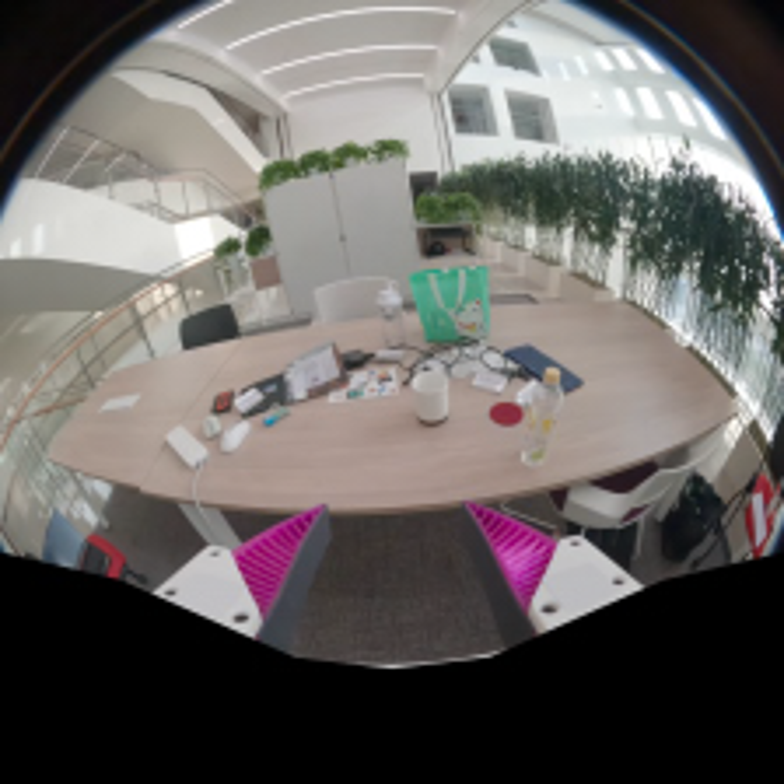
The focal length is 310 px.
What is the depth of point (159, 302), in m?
3.309
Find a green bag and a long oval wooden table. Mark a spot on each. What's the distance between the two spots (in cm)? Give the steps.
Green bag: at (449, 306), depth: about 101.1 cm
Long oval wooden table: at (211, 393), depth: about 104.2 cm
Gap in the image plane: about 94.6 cm
Depth gap = 104.2 - 101.1 = 3.1 cm
Straight-line distance = sqrt(gap in the image plane^2 + depth gap^2) = sqrt(94.6^2 + 3.1^2) = 94.7 cm
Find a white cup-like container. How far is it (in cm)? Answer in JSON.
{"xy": [435, 397], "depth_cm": 70.7}
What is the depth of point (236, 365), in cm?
120.3
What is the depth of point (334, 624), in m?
0.925
